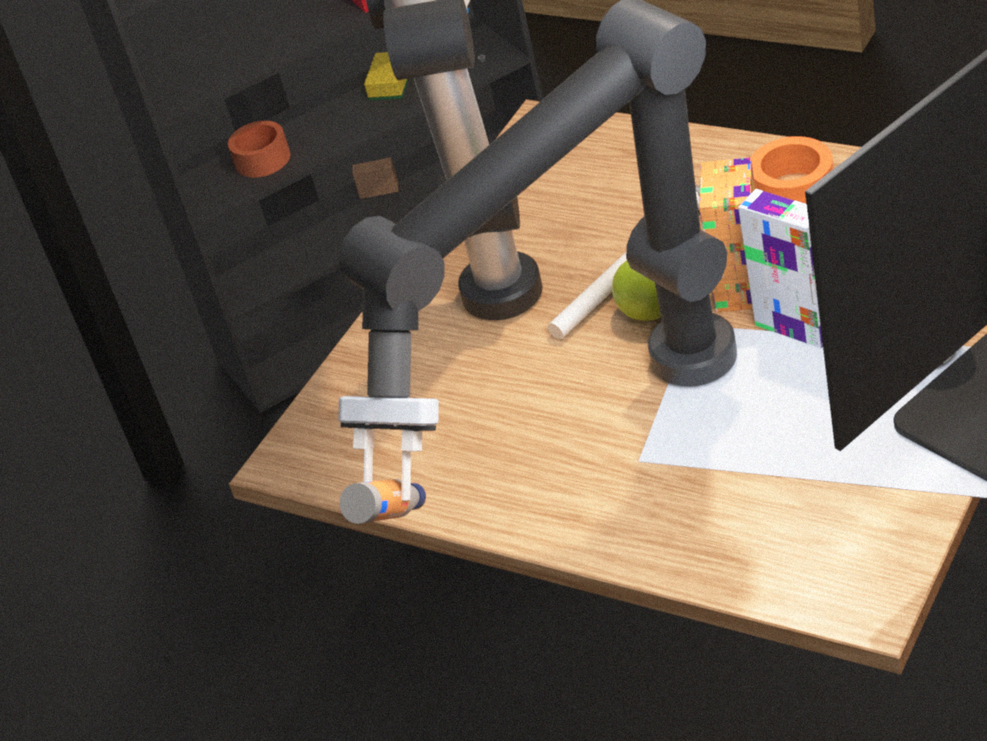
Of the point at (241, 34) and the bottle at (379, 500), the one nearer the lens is the bottle at (379, 500).
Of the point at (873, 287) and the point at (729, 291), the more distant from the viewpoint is the point at (729, 291).
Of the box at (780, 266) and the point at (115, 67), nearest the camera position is the box at (780, 266).
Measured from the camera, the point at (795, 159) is 2.65 metres away.
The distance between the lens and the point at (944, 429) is 2.26 metres.
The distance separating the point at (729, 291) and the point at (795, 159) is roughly 0.28 metres.
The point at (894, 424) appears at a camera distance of 2.28 metres.
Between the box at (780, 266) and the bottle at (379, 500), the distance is 0.57 metres.
